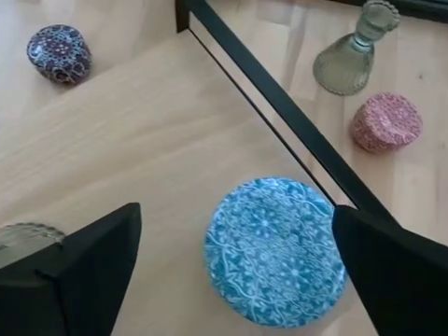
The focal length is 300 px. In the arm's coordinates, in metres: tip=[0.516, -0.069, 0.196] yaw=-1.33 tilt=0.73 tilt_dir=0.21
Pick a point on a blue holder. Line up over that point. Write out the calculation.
Blue holder: at (275, 251)
Going straight down, the gripper lands at: (236, 230)
Offset right in the picture ≈ 0.017 m
Offset up in the picture ≈ -0.008 m
Picture right, in the arm's axes = (cos(yaw), sin(yaw)) = (cos(-1.33), sin(-1.33)) = (0.238, -0.971)
Picture up, in the arm's axes = (-sin(yaw), cos(yaw)) = (0.971, 0.238)
Move = offset right × picture right + offset up × picture up = 0.017 × (0.238, -0.971) + (-0.008) × (0.971, 0.238) = (-0.004, -0.018) m
Goal = tip + move = (0.516, -0.069) + (-0.004, -0.018) = (0.512, -0.087) m
Distance to move = √((-0.004)² + (-0.018)²) = 0.018 m
Already lined up (within 0.02 m)? 0.018 < 0.02, so yes
